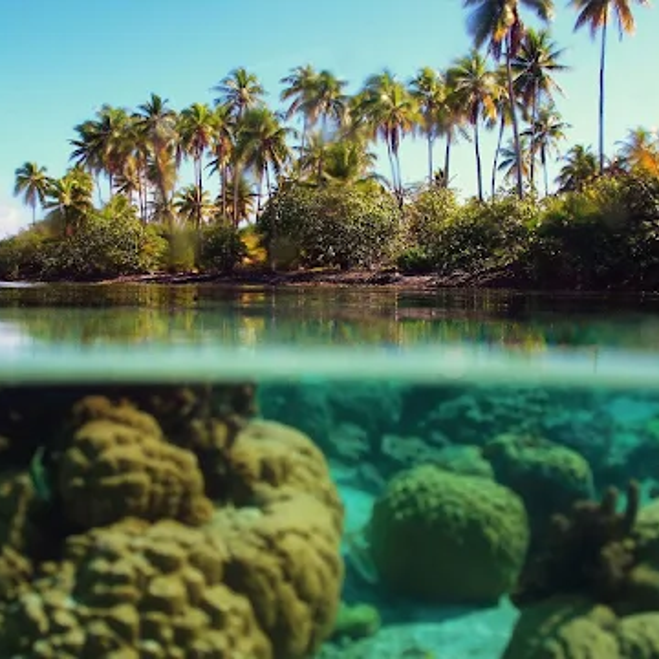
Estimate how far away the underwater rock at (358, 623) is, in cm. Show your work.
Endpoints: (334, 621), (380, 621)
Physical size ≈ 31.3 cm
Apparent size = 380 − 334 = 46 px
Focal length ≈ 850 px
Distance from the camera = focal length × physical size / apparent size = 850 × 31.3 / 46 = 578.4 cm
